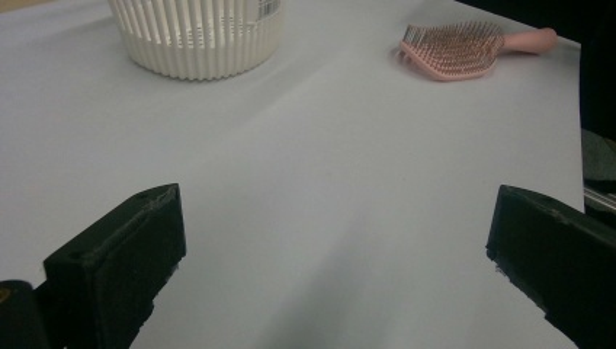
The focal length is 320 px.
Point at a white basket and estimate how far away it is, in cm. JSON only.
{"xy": [195, 39], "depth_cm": 23.0}
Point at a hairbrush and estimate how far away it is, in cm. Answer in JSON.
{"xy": [454, 50], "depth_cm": 34.7}
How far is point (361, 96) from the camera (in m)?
0.28
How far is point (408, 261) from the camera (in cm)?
18.5
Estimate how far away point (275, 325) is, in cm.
15.2
